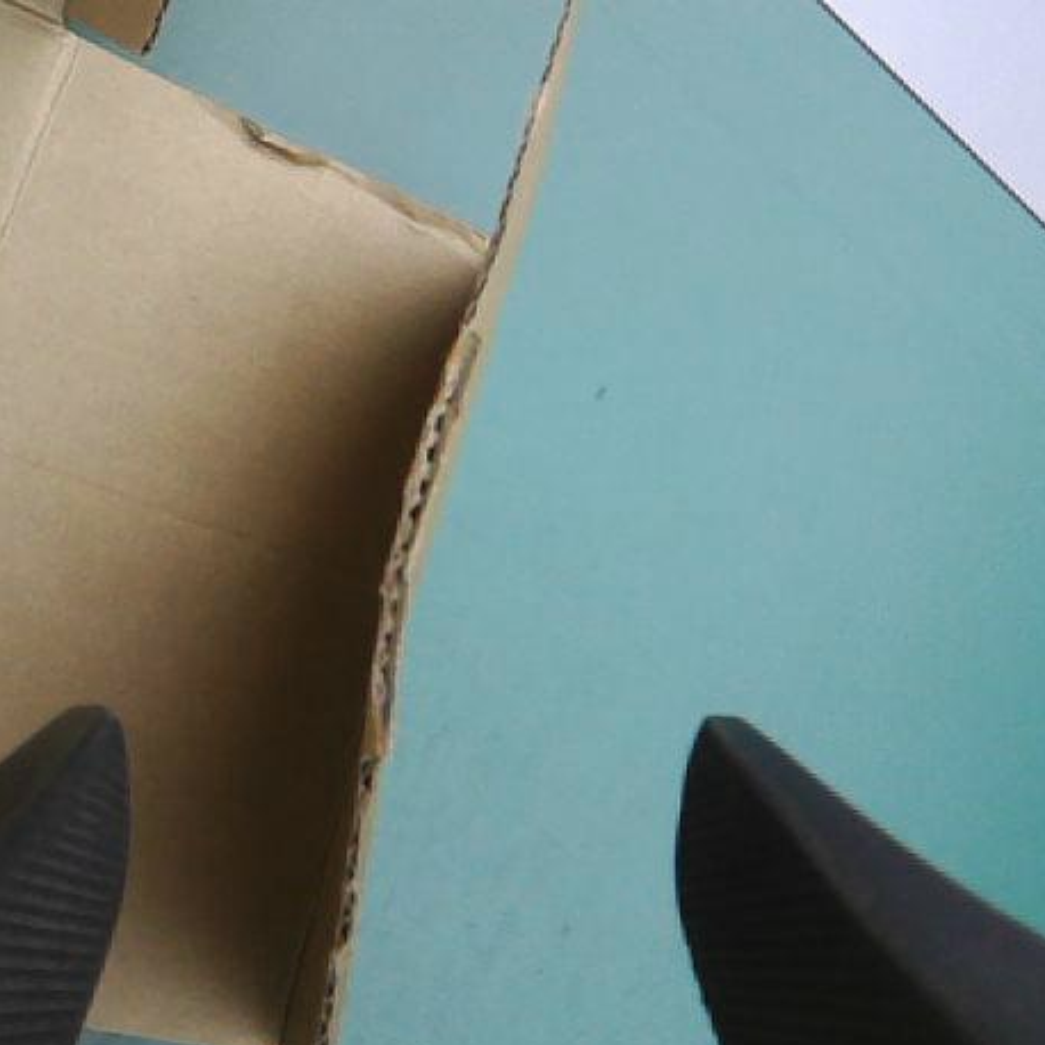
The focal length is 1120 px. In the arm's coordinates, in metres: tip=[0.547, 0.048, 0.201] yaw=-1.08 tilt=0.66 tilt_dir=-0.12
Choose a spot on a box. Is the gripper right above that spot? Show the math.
Box: at (69, 382)
Going straight down, the gripper lands at: (169, 738)
Gap right in the picture ~ -0.023 m
Gap up in the picture ~ 0.069 m
Picture right, in the arm's axes = (cos(yaw), sin(yaw)) = (cos(-1.08), sin(-1.08)) = (0.471, -0.882)
Picture up, in the arm's axes = (-sin(yaw), cos(yaw)) = (0.882, 0.471)
Move = gap right * picture right + gap up * picture up = -0.023 * (0.471, -0.882) + 0.069 * (0.882, 0.471) = (0.050, 0.053) m
New position = tip + move = (0.547, 0.048) + (0.050, 0.053) = (0.597, 0.101) m
Distance to move = sqrt(0.050**2 + 0.053**2) = 0.073 m
Lined up (within 0.02 m)? 0.073 >= 0.02, so no
